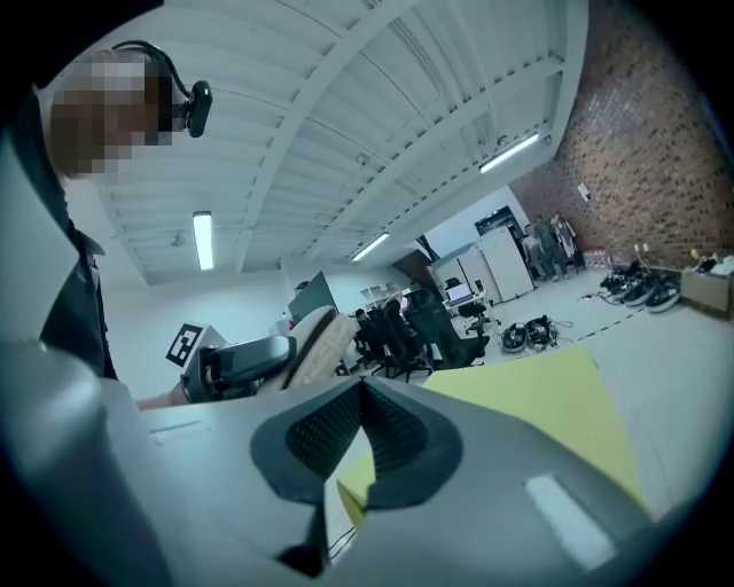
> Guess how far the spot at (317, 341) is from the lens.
0.17 meters
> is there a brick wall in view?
yes, on the right
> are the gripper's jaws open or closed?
mostly closed, tips touching
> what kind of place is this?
a big indoor workshop or office
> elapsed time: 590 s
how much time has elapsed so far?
590 seconds have elapsed so far.
